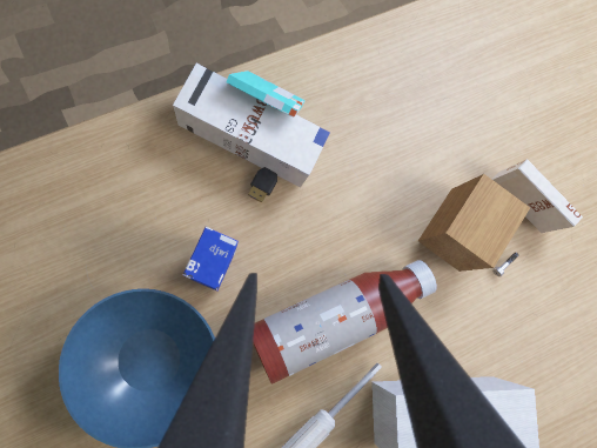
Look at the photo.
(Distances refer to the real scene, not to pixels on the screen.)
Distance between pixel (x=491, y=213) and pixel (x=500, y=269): 7.0 cm
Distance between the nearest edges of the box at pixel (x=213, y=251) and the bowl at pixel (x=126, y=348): 1.6 cm
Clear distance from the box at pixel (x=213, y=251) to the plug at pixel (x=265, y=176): 4.9 cm
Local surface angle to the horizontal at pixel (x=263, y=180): 1°
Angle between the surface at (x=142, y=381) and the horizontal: 0°
